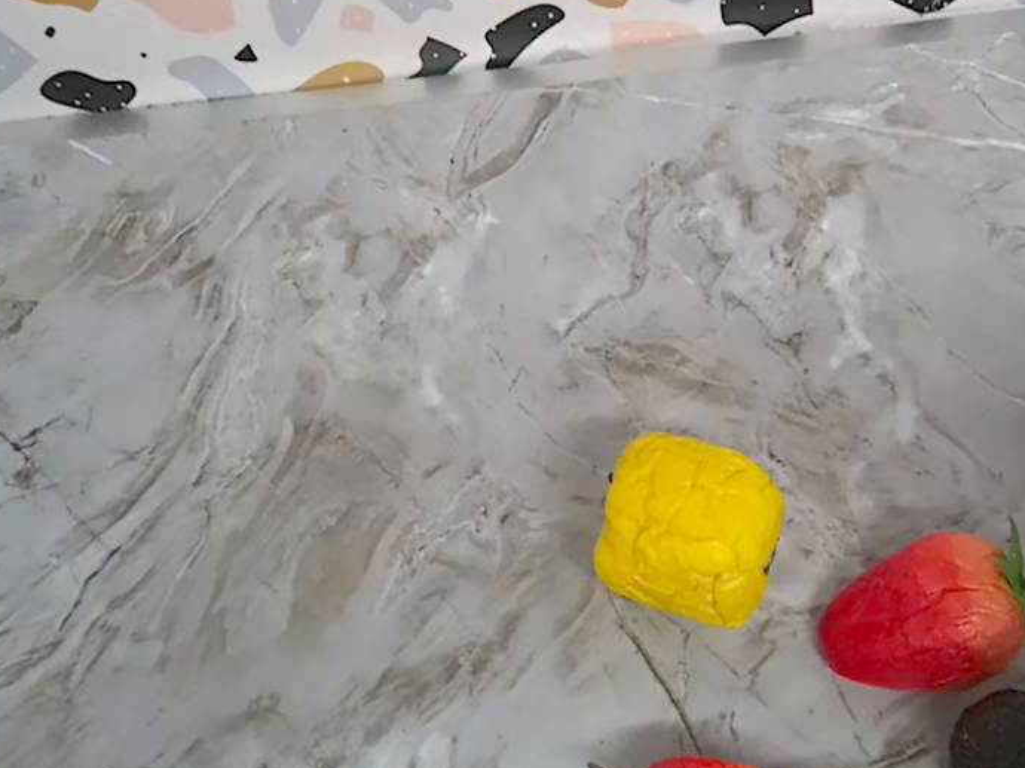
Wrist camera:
If a push sent the yellow fruit @ <690, 542> sliding away from the strawberry @ <938, 617>, which direction would it head from the camera's viewpoint, left or right? -> Left
If the yellow fruit @ <690, 542> is struck on the side facing toward the strawberry @ <938, 617>, which way does it get knocked from the camera's view, right or left? -> Left
